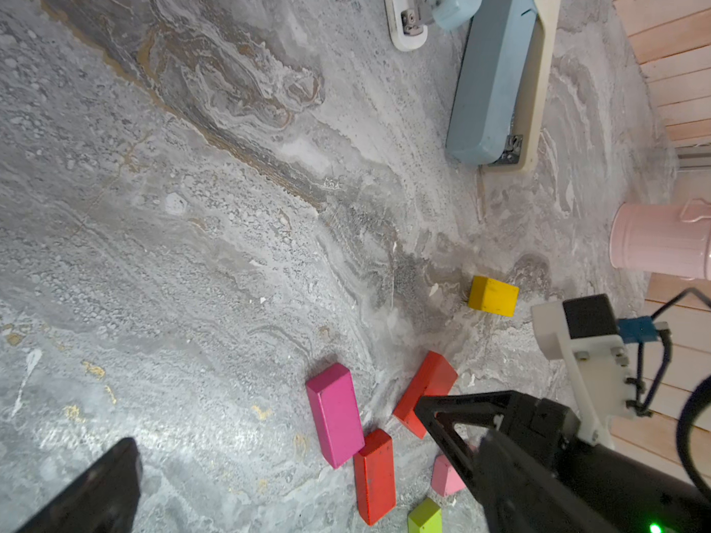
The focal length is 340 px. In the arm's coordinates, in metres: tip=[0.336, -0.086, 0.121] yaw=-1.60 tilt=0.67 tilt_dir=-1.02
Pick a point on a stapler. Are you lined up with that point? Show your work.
Stapler: pixel (499, 99)
Going straight down, the gripper lands at: (200, 333)
Error right in the picture ≈ 0.203 m
Error up in the picture ≈ 0.133 m
Picture right, in the arm's axes = (cos(yaw), sin(yaw)) = (cos(-1.60), sin(-1.60)) = (-0.029, -1.000)
Picture up, in the arm's axes = (-sin(yaw), cos(yaw)) = (1.000, -0.029)
Move = error right × picture right + error up × picture up = 0.203 × (-0.029, -1.000) + 0.133 × (1.000, -0.029) = (0.127, -0.207) m
Goal = tip + move = (0.336, -0.086) + (0.127, -0.207) = (0.463, -0.293) m
Length of the move = √(0.127² + (-0.207)²) = 0.243 m
Lined up (within 0.02 m)? 0.243 ≥ 0.02, so no
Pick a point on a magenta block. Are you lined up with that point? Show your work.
Magenta block: pixel (330, 387)
Going straight down, the gripper lands at: (200, 333)
Error right in the picture ≈ 0.076 m
Error up in the picture ≈ -0.045 m
Picture right, in the arm's axes = (cos(yaw), sin(yaw)) = (cos(-1.60), sin(-1.60)) = (-0.029, -1.000)
Picture up, in the arm's axes = (-sin(yaw), cos(yaw)) = (1.000, -0.029)
Move = error right × picture right + error up × picture up = 0.076 × (-0.029, -1.000) + (-0.045) × (1.000, -0.029) = (-0.047, -0.075) m
Goal = tip + move = (0.336, -0.086) + (-0.047, -0.075) = (0.289, -0.161) m
Length of the move = √((-0.047)² + (-0.075)²) = 0.089 m
Lined up (within 0.02 m)? 0.089 ≥ 0.02, so no
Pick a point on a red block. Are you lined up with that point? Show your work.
Red block: pixel (374, 459)
Going straight down, the gripper lands at: (200, 333)
Error right in the picture ≈ 0.118 m
Error up in the picture ≈ -0.109 m
Picture right, in the arm's axes = (cos(yaw), sin(yaw)) = (cos(-1.60), sin(-1.60)) = (-0.029, -1.000)
Picture up, in the arm's axes = (-sin(yaw), cos(yaw)) = (1.000, -0.029)
Move = error right × picture right + error up × picture up = 0.118 × (-0.029, -1.000) + (-0.109) × (1.000, -0.029) = (-0.112, -0.115) m
Goal = tip + move = (0.336, -0.086) + (-0.112, -0.115) = (0.224, -0.201) m
Length of the move = √((-0.112)² + (-0.115)²) = 0.161 m
Lined up (within 0.02 m)? 0.161 ≥ 0.02, so no
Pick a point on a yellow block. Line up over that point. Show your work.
Yellow block: pixel (492, 298)
Going straight down, the gripper lands at: (200, 333)
Error right in the picture ≈ 0.252 m
Error up in the picture ≈ -0.014 m (measured parallel to the ground, though from here the point appears above the landing spot)
Picture right, in the arm's axes = (cos(yaw), sin(yaw)) = (cos(-1.60), sin(-1.60)) = (-0.029, -1.000)
Picture up, in the arm's axes = (-sin(yaw), cos(yaw)) = (1.000, -0.029)
Move = error right × picture right + error up × picture up = 0.252 × (-0.029, -1.000) + (-0.014) × (1.000, -0.029) = (-0.021, -0.252) m
Goal = tip + move = (0.336, -0.086) + (-0.021, -0.252) = (0.315, -0.338) m
Length of the move = √((-0.021)² + (-0.252)²) = 0.253 m
Lined up already (within 0.02 m)? 0.253 ≥ 0.02, so no
